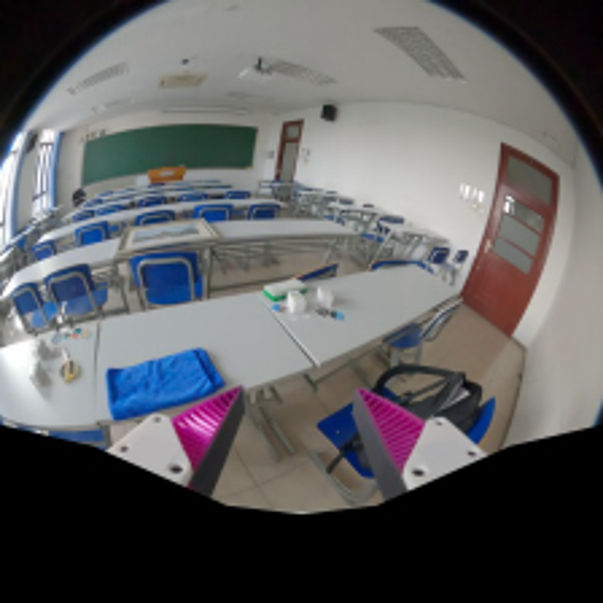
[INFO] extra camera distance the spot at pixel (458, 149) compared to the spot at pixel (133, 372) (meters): 2.065
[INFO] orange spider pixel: Not in this picture.
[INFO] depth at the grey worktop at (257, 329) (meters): 0.708
